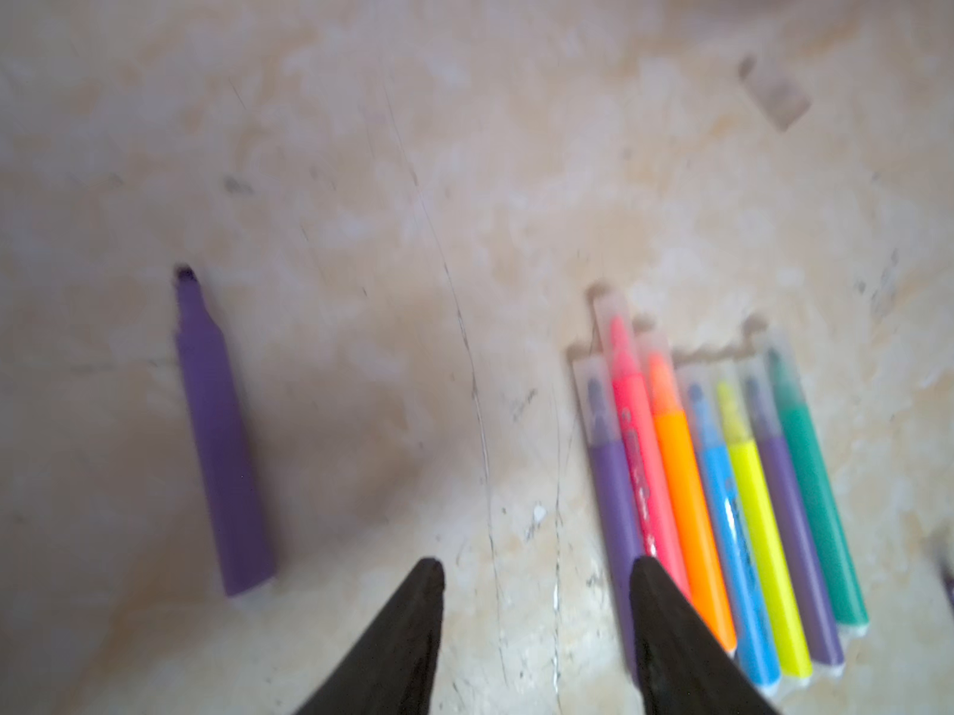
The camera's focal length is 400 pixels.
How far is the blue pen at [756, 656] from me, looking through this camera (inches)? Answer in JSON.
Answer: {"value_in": 6.5}
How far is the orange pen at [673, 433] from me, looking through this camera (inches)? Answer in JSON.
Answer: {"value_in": 6.9}
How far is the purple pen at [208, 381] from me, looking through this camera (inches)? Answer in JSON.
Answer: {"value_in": 5.9}
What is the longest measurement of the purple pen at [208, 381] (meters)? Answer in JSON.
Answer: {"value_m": 0.117}
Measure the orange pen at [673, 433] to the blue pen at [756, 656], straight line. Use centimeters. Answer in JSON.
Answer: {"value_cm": 9.0}
